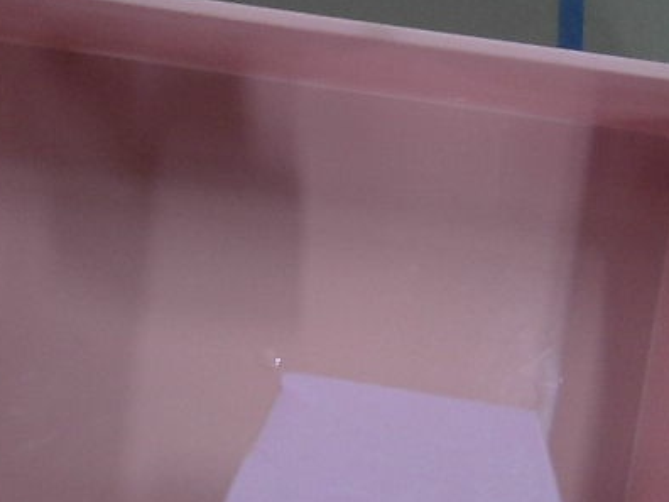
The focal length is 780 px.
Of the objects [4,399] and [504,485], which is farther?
[4,399]

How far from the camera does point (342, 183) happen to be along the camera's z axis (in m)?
0.311

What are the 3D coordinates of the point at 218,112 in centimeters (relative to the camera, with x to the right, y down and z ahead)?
(-4.6, -5.5, 30.7)

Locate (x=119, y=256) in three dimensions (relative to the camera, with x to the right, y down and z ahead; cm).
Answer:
(-8.6, 0.2, 31.4)

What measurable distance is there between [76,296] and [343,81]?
5.38 inches

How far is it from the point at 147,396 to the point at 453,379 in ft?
0.405

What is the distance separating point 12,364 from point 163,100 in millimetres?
123

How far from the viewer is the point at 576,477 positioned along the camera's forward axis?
32.5 centimetres

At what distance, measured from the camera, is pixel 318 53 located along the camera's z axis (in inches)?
9.55

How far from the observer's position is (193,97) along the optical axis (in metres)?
0.306

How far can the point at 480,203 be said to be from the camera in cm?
31.2

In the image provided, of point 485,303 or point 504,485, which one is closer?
point 504,485

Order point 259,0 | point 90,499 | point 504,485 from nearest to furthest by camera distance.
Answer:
point 504,485 < point 259,0 < point 90,499

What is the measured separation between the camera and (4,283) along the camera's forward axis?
31.5 centimetres

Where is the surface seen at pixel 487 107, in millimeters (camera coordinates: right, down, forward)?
(60, -56, 306)

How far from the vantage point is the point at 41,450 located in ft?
1.061

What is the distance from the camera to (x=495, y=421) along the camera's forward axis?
0.619 feet

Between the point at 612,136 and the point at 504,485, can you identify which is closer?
the point at 504,485

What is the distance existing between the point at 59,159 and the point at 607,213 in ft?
0.717

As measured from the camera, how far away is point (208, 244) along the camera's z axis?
12.34 inches

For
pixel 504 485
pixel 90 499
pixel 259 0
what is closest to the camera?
pixel 504 485

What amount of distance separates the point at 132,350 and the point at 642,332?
205 millimetres

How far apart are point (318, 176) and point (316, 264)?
35 mm
